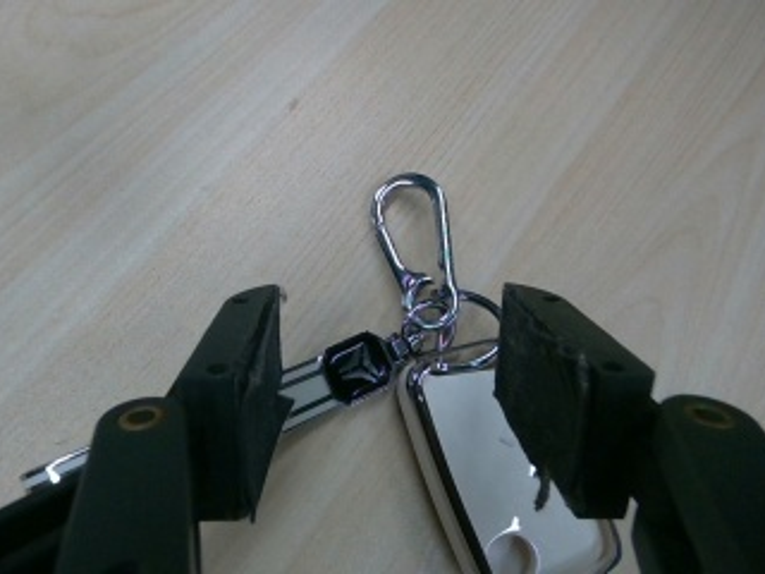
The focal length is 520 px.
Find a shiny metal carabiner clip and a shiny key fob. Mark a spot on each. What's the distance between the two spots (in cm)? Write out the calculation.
Shiny metal carabiner clip: pixel (414, 281), depth ≈ 14.2 cm
Shiny key fob: pixel (508, 536), depth ≈ 12.5 cm
Gap across the image ≈ 6.6 cm
Depth gap = 14.2 - 12.5 = 1.7 cm
Straight-line distance = √(gap across the image² + depth gap²) = √(6.6² + 1.7²) = 6.8 cm
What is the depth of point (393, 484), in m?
0.134
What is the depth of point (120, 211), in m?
0.141
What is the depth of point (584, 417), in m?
0.072
